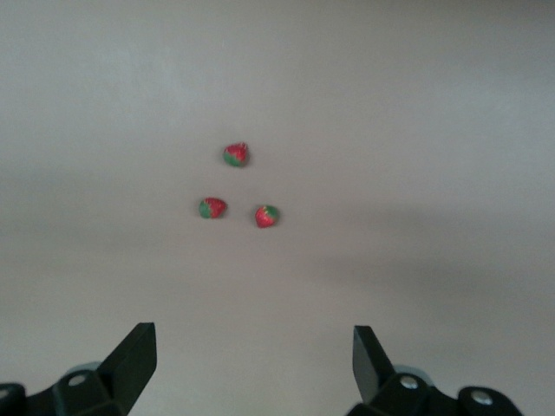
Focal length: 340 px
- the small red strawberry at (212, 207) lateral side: left
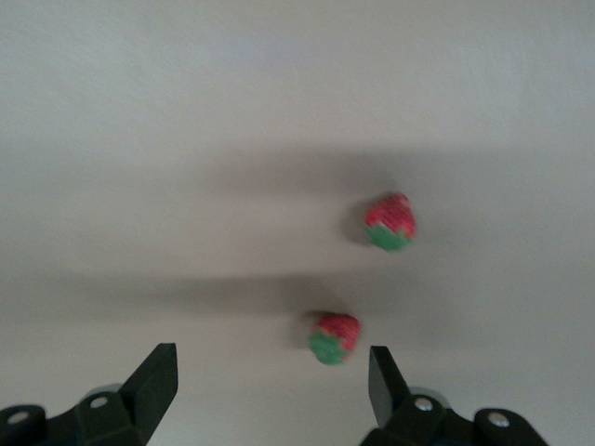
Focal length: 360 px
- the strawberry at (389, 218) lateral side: right
